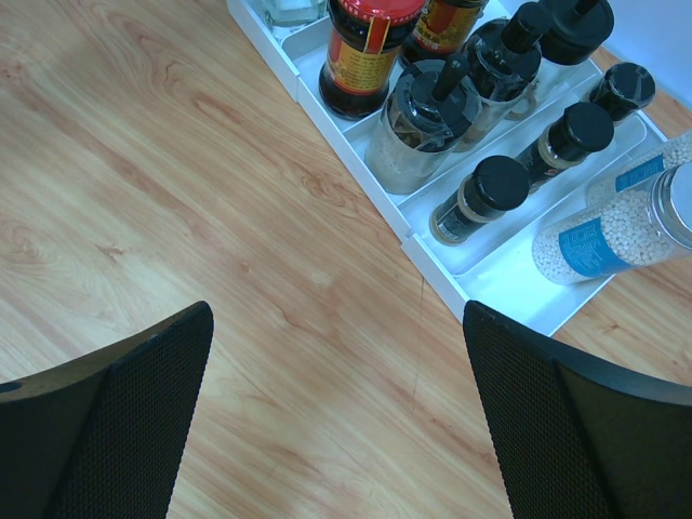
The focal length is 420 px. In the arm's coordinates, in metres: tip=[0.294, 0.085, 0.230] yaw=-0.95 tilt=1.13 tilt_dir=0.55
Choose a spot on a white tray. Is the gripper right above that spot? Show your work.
White tray: at (491, 269)
Going straight down, the gripper lands at: (302, 346)
Offset right in the image: about 0.172 m
Offset up in the image: about 0.071 m
Image right, in the arm's axes = (cos(yaw), sin(yaw)) = (cos(-0.95), sin(-0.95)) = (0.582, -0.813)
Image up, in the arm's axes = (-sin(yaw), cos(yaw)) = (0.813, 0.582)
Move = offset right * image right + offset up * image up = 0.172 * (0.582, -0.813) + 0.071 * (0.813, 0.582) = (0.158, -0.099) m
New position = tip + move = (0.294, 0.085) + (0.158, -0.099) = (0.452, -0.014) m
Distance to move = sqrt(0.158^2 + (-0.099)^2) = 0.186 m
Lined up (within 0.02 m)? 0.186 >= 0.02, so no
